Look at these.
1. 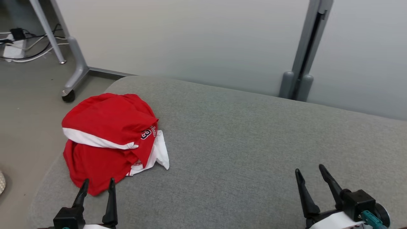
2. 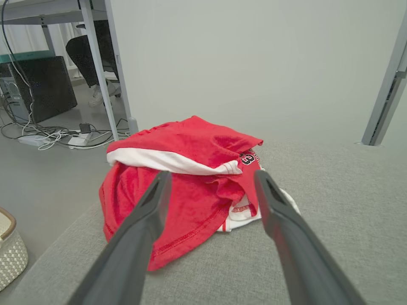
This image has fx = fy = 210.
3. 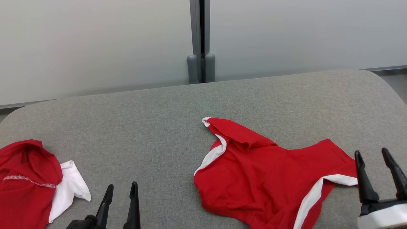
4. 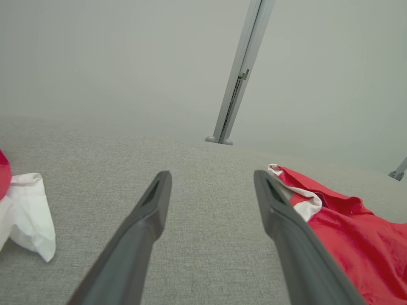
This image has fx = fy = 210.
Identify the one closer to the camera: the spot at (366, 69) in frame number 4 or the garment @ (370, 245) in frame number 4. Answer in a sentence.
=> Of the spot at (366, 69) in frame number 4 and the garment @ (370, 245) in frame number 4, the one in front from the camera's view is the garment @ (370, 245) in frame number 4.
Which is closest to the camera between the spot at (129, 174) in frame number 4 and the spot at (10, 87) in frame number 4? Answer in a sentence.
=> The nearer to the camera, of the spot at (129, 174) in frame number 4 and the spot at (10, 87) in frame number 4, is the spot at (129, 174) in frame number 4.
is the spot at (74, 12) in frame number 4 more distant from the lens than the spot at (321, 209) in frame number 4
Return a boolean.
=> true
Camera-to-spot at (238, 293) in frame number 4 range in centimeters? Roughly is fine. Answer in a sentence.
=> From the lens, the spot at (238, 293) in frame number 4 is about 18 cm away.
